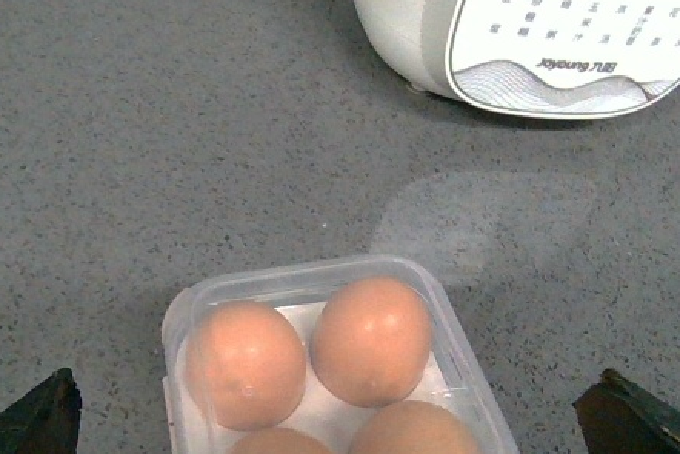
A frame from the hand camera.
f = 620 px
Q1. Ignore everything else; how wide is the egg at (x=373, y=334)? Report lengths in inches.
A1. about 1.5 in

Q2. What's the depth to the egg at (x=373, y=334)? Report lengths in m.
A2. about 0.206 m

